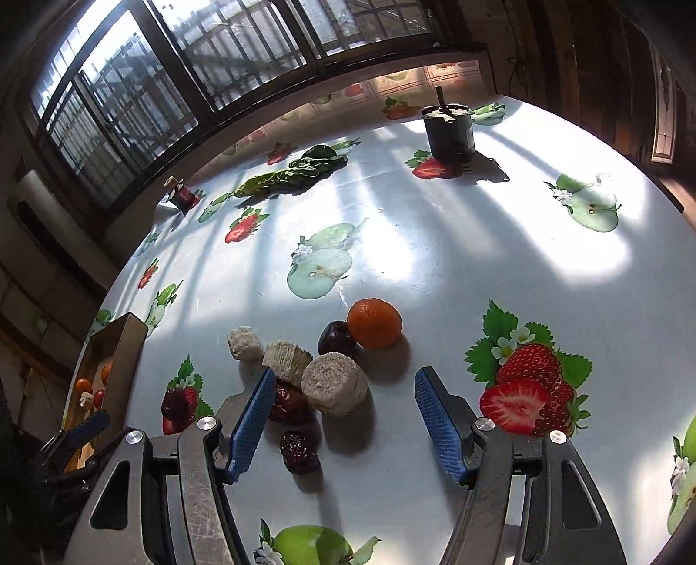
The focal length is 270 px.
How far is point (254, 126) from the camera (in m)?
0.979
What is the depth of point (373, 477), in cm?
11.8
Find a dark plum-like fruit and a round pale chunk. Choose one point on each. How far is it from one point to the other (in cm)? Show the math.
Dark plum-like fruit: at (336, 338), depth ≈ 15.6 cm
Round pale chunk: at (333, 383), depth ≈ 12.9 cm
Gap in the image plane ≈ 1.9 cm
Depth gap = 15.6 - 12.9 = 2.7 cm
Straight-line distance = √(gap in the image plane² + depth gap²) = √(1.9² + 2.7²) = 3.3 cm
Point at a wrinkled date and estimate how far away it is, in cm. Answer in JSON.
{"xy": [286, 404], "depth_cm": 13.7}
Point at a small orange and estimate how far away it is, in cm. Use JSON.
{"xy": [373, 323], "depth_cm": 14.9}
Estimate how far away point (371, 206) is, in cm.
25.7
